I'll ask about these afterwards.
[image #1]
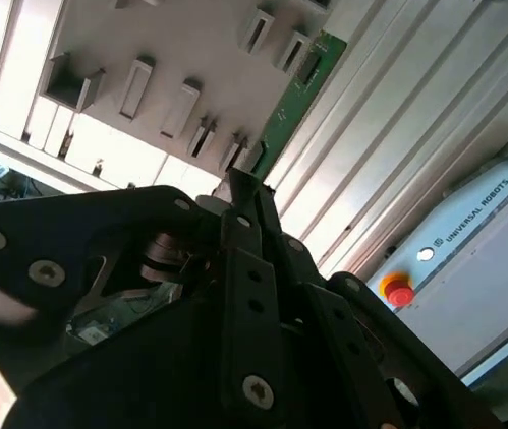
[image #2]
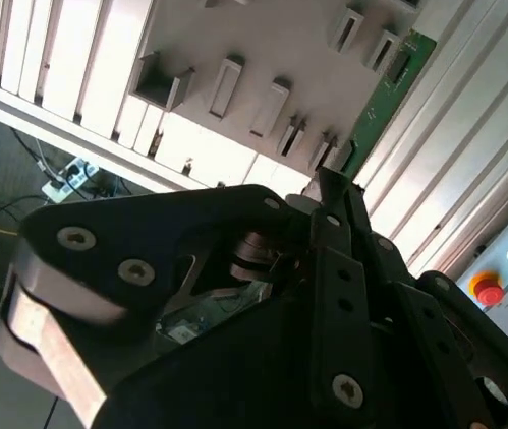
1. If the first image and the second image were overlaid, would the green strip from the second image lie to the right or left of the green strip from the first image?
right
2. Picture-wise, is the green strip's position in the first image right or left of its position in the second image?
left
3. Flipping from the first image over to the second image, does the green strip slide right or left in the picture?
right
